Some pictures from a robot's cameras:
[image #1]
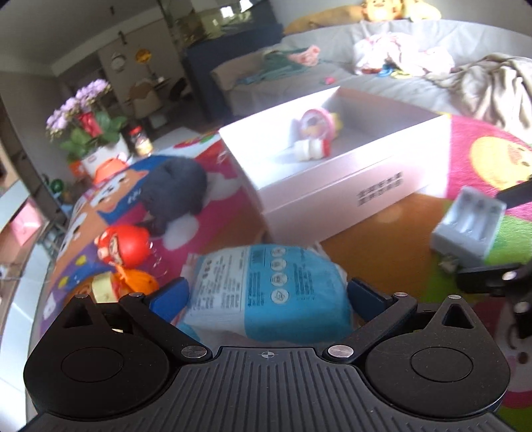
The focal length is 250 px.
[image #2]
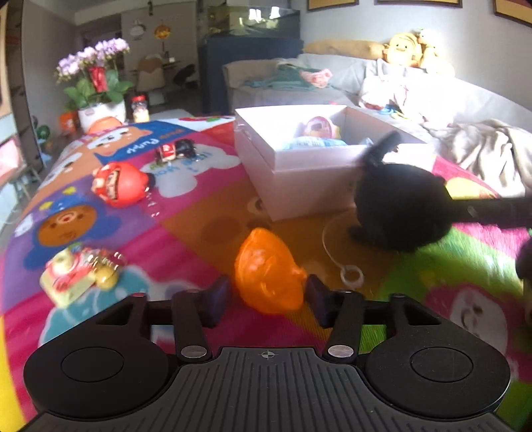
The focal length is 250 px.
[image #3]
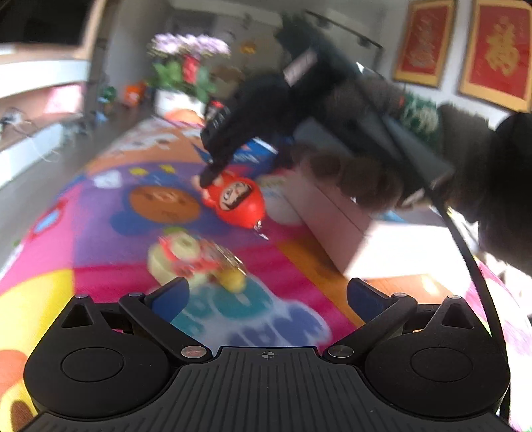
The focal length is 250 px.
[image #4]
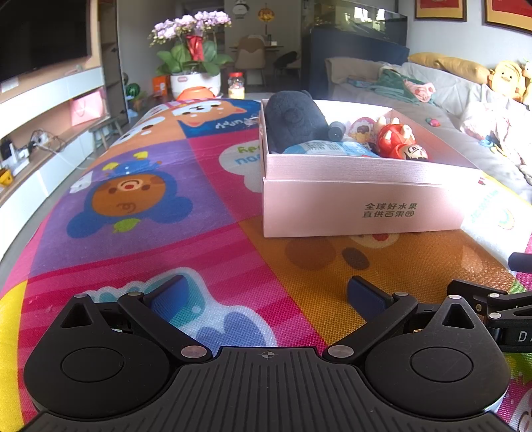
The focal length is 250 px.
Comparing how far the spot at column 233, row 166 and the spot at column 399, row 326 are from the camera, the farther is the spot at column 233, row 166.
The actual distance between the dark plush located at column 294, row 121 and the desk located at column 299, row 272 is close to 6.6 inches.
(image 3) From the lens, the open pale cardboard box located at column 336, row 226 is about 10.2 inches away.
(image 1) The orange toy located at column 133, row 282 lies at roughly 6.9 inches from the camera.
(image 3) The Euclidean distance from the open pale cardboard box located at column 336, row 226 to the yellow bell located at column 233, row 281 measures 5.2 inches.
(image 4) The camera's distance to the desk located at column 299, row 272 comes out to 6.4 inches.
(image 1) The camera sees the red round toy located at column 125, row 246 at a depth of 8.6 inches.
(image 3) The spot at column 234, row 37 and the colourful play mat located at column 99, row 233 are 209.4 inches apart.
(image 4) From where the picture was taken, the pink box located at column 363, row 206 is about 6.8 inches away.
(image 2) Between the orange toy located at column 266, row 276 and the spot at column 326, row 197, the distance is 4.8 inches.
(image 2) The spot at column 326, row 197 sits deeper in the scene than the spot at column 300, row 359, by 6.6 inches.
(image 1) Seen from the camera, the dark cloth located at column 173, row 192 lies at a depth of 10.4 inches.
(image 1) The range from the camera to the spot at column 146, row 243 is 9.3 inches.
